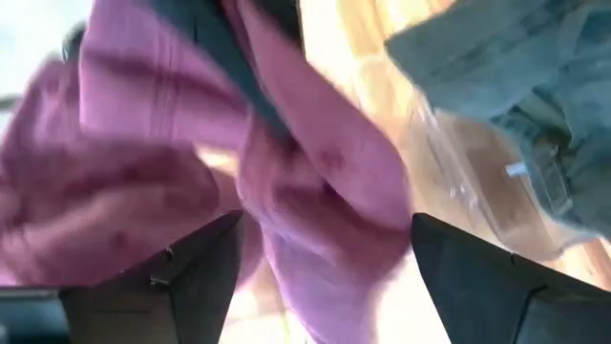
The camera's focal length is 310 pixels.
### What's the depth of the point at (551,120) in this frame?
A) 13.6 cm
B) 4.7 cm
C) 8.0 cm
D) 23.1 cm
D

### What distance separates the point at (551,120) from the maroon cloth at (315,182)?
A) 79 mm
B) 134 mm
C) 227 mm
C

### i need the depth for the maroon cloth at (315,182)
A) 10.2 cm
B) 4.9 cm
A

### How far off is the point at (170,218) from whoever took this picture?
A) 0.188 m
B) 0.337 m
A

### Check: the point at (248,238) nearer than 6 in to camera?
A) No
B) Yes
A

